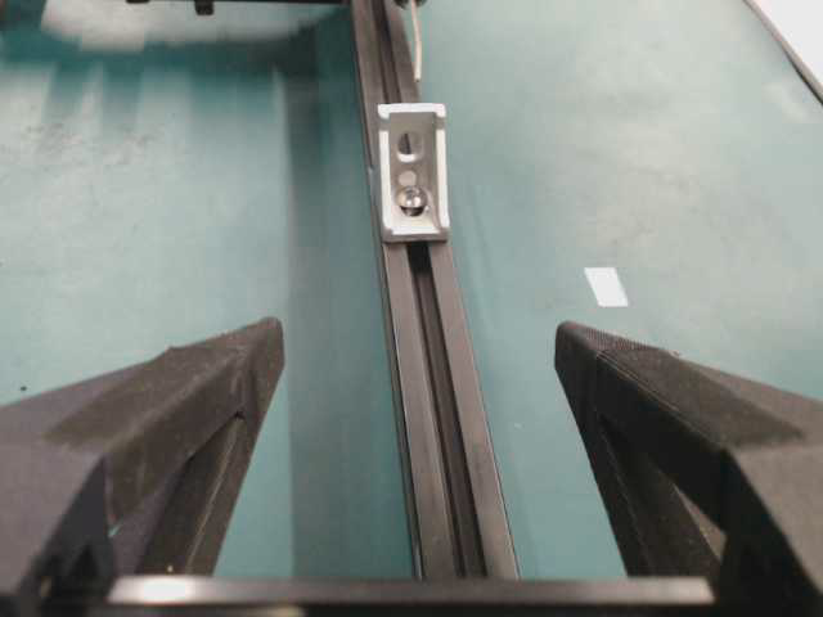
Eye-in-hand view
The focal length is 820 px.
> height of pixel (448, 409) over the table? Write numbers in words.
Thirty-four millimetres.
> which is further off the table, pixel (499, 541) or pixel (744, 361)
Pixel (499, 541).
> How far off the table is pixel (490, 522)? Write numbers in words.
Thirty-seven millimetres.
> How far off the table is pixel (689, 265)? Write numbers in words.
Zero millimetres.
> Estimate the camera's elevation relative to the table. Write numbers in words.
One hundred ninety-two millimetres.
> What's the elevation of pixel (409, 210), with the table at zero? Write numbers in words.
Thirty-nine millimetres.
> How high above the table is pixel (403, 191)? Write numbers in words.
Forty-two millimetres.
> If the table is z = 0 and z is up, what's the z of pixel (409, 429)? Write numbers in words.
Thirty-six millimetres.
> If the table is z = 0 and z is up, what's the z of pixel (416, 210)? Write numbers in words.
Thirty-nine millimetres.
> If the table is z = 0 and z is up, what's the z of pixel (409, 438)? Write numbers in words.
Thirty-six millimetres.
